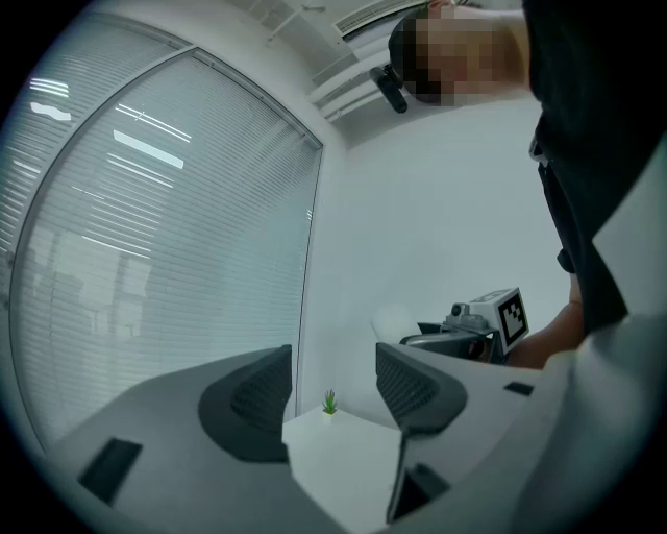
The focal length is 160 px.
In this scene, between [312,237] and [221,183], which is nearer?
[221,183]

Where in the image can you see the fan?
(393, 322)

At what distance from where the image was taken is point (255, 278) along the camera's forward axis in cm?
58.7

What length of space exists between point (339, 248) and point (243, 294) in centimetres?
63.7

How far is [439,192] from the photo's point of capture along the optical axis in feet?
2.505

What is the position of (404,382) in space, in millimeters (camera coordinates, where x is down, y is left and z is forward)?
(56, -34, 62)

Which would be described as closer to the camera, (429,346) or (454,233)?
(429,346)

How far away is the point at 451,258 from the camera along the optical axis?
65.6 centimetres

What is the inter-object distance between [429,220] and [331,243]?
57.7cm

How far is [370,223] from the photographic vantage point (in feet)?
3.137

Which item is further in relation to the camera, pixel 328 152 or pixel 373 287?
pixel 328 152

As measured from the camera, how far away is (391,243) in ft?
2.778

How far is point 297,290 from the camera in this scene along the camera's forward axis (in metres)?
0.744

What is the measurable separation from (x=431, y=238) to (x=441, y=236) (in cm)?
5.0

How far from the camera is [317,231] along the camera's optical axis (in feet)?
2.836

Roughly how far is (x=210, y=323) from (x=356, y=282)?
28.67 inches

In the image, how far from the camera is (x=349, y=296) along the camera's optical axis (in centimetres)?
89.9

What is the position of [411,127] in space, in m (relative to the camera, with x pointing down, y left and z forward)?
(-1.172, -0.651, 0.989)
